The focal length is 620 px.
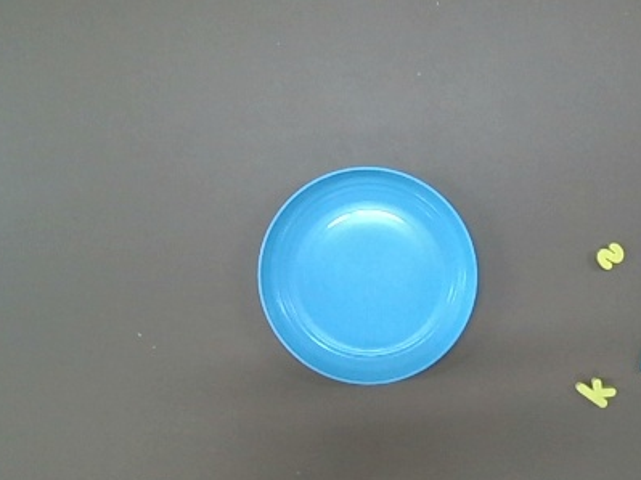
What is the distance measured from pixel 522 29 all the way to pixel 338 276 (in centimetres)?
28.3

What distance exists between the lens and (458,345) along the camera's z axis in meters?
0.576

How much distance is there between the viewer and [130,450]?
2.040 ft

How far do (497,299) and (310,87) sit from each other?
262 mm

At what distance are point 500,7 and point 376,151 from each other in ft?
0.568

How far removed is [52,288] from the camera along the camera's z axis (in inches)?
24.60

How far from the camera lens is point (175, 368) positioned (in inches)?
24.11

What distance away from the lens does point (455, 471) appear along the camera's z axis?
58.1cm

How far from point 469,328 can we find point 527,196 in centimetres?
13.5

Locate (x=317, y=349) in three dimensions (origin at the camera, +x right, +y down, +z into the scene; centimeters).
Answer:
(-0.2, 10.1, 57.7)

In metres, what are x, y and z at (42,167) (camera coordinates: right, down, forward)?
(-0.259, -0.067, 0.621)

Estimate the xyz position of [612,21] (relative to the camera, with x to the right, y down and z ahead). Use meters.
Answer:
(0.267, -0.200, 0.546)

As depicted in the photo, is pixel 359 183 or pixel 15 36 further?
pixel 15 36

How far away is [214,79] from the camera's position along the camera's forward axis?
1.955 ft

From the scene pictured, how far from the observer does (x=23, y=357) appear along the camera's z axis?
0.632 meters

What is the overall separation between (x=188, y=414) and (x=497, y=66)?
440mm

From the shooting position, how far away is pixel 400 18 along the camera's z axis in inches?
22.49

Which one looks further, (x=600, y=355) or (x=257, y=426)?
(x=257, y=426)

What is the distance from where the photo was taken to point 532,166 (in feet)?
1.838

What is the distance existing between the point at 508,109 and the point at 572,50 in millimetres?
79

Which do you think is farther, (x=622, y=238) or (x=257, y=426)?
(x=257, y=426)
